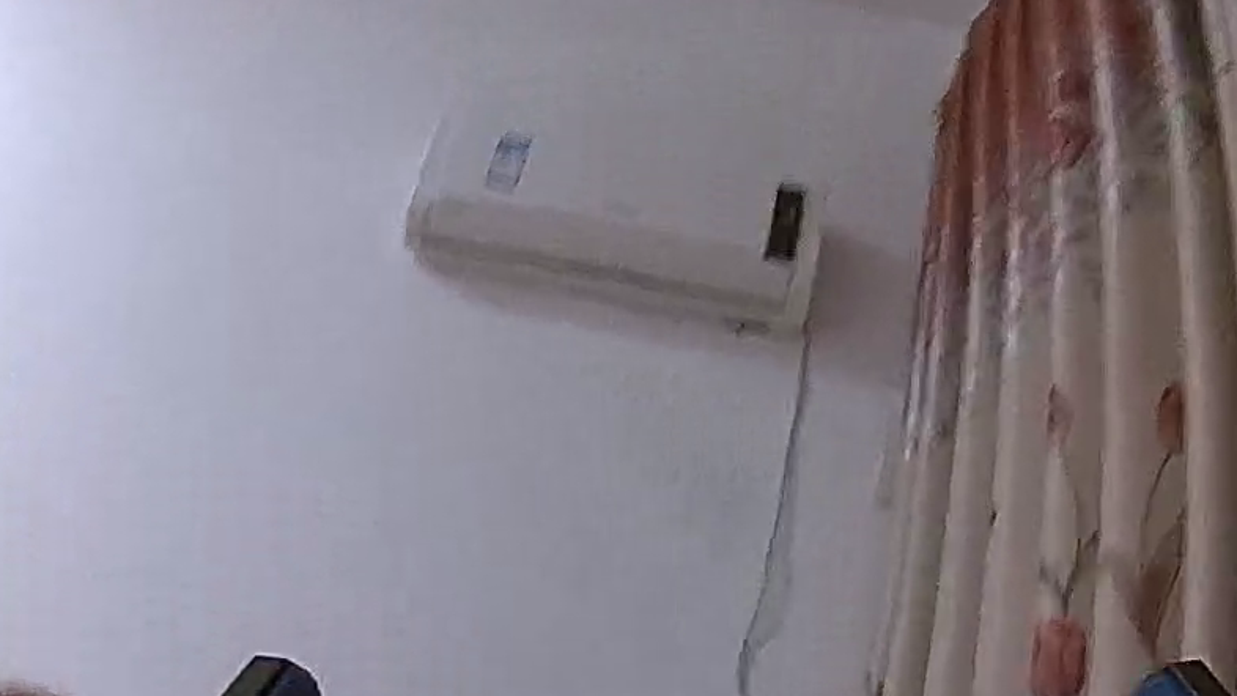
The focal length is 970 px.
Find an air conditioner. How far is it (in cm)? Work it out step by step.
Position in the image: (633, 207)
Endpoints: (425, 162), (818, 240)
Apparent span = √((818 - 425)² + (240 - 162)²) = 401 px
Physical span ≈ 83.6 cm
Distance = focal length · physical span / apparent span = 970 · 83.6 / 401 = 202.2 cm
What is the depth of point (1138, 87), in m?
1.070
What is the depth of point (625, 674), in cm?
170.7
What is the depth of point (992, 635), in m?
1.139
